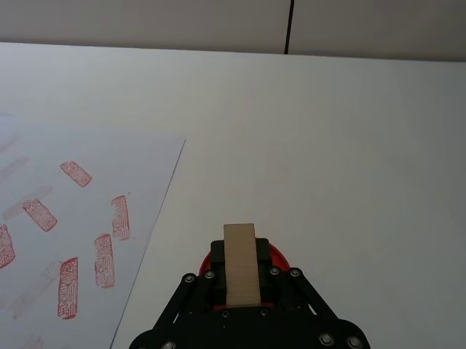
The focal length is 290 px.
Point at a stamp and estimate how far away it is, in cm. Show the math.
Location: (104, 265)
Edge pixels: (102, 234), (105, 288)
Span in the image = √((105 - 102)² + (288 - 234)²) = 54 px
True span ≈ 4.1 cm
Depth = focal length · true span / span in the image = 290 · 4.1 / 54 = 22.0 cm
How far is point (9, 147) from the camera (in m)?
0.278
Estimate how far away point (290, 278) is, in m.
0.145
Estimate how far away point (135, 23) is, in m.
0.396
